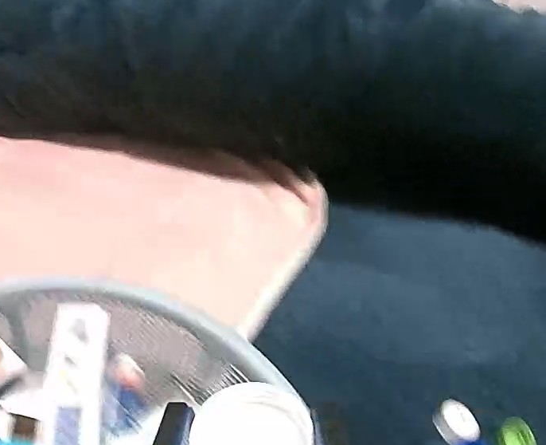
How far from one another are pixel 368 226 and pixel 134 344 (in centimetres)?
33.4

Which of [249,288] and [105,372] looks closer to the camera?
[105,372]

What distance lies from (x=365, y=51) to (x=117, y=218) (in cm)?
28.0

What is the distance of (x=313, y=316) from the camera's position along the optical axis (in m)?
0.390

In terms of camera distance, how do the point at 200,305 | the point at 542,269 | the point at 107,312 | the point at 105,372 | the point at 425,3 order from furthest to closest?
1. the point at 542,269
2. the point at 425,3
3. the point at 200,305
4. the point at 107,312
5. the point at 105,372

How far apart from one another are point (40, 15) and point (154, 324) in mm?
388

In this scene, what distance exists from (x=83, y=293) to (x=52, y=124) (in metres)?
0.342

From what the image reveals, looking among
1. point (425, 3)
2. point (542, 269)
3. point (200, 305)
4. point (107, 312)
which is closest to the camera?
point (107, 312)

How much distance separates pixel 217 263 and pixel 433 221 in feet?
0.941

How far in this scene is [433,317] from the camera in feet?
1.408

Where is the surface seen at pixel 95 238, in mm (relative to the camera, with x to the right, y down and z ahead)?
(-152, 11, 401)

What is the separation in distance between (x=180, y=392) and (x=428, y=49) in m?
0.378

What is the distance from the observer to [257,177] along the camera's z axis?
55.5cm

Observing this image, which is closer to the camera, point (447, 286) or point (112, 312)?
point (112, 312)

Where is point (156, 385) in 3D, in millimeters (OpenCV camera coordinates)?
(-65, 89, 255)

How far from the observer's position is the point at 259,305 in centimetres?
38.1

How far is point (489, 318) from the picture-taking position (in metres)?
0.444

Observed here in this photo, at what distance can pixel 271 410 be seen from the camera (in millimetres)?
109

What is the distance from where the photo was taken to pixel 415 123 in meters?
0.471

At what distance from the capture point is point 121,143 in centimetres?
55.2

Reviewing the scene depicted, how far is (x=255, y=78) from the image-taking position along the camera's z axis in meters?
0.463

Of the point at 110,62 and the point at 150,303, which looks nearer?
the point at 150,303

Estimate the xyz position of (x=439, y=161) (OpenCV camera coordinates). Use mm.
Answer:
(179, -69, 509)
